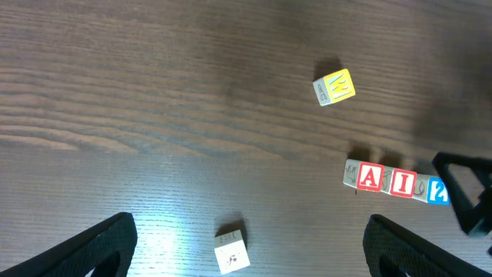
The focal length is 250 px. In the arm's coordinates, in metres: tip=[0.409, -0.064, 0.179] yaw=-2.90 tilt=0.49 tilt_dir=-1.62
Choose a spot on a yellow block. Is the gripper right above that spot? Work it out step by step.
Yellow block: pixel (337, 80)
Where the gripper would land: (221, 170)
Error right in the picture ~ 0.119 m
Error up in the picture ~ 0.098 m
Picture right, in the arm's axes = (cos(yaw), sin(yaw)) = (cos(-2.90), sin(-2.90)) = (-0.971, -0.239)
Picture up, in the arm's axes = (-sin(yaw), cos(yaw)) = (0.239, -0.971)
Move = error right * picture right + error up * picture up = 0.119 * (-0.971, -0.239) + 0.098 * (0.239, -0.971) = (-0.092, -0.124) m
Target = tip + move = (0.409, -0.064) + (-0.092, -0.124) = (0.317, -0.188) m
Length of the move = sqrt((-0.092)**2 + (-0.124)**2) = 0.154 m
Lined up (within 0.02 m)? 0.154 >= 0.02, so no
